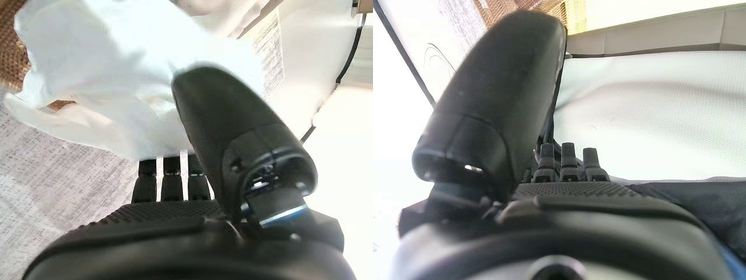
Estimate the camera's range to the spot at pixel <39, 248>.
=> Its depth is about 34.2 inches.
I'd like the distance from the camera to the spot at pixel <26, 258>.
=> Around 33.3 inches.
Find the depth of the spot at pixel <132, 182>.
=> The spot at pixel <132, 182> sits about 41.1 inches away.
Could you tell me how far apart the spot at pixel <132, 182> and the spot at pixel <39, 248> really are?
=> Roughly 20.4 inches.
